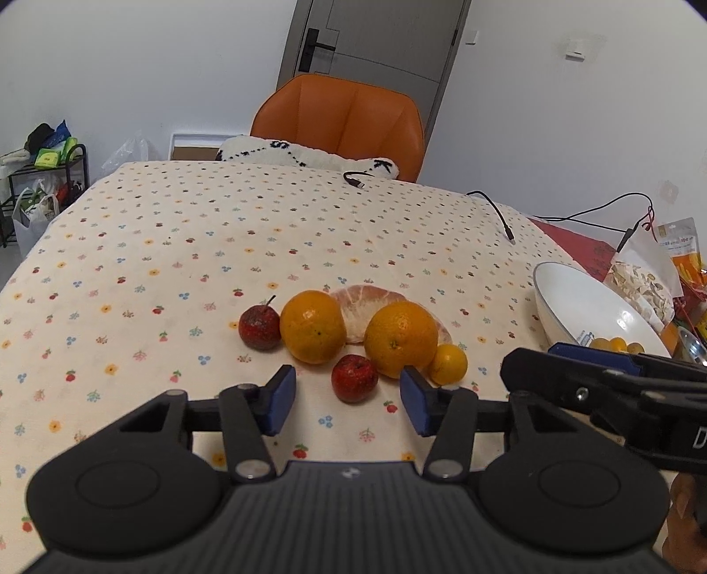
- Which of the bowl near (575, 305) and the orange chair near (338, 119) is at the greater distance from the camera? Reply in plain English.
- Checking the bowl near (575, 305) against the orange chair near (338, 119), the farther from the camera turns out to be the orange chair.
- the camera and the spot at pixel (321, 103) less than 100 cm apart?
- Yes.
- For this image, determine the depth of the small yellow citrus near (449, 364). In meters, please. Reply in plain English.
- In this image, the depth of the small yellow citrus near (449, 364) is roughly 0.180 m.
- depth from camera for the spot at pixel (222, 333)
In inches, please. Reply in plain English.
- Relative to the camera, the spot at pixel (222, 333) sits at a depth of 7.2 in.
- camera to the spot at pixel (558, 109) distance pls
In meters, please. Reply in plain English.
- The estimated depth of the spot at pixel (558, 109) from the camera is 0.885 m.
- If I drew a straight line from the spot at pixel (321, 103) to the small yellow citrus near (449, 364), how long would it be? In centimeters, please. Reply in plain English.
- As the crow flies, the spot at pixel (321, 103) to the small yellow citrus near (449, 364) is 87.6 cm.
